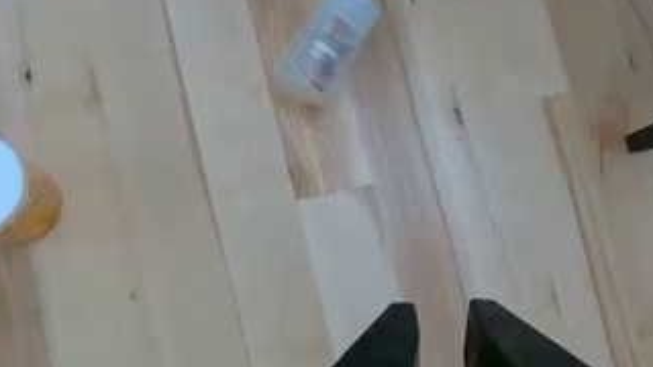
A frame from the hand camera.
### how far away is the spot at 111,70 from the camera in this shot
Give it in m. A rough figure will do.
0.37

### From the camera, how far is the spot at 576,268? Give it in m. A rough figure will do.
0.37

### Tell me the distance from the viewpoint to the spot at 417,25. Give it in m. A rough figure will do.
0.39

